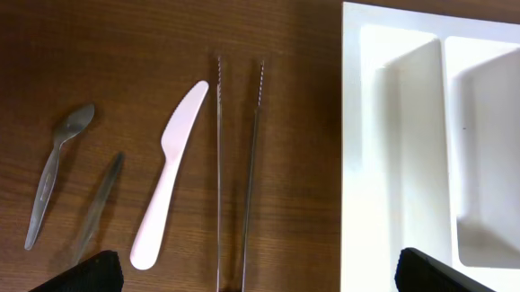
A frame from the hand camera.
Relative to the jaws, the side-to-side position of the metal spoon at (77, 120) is one hundred sixty-one millimetres left.
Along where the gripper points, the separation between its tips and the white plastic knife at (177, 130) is one hundred seventy-seven millimetres.
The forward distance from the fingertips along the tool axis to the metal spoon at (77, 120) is one hundred seventy-four millimetres.
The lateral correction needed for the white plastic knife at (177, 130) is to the left.
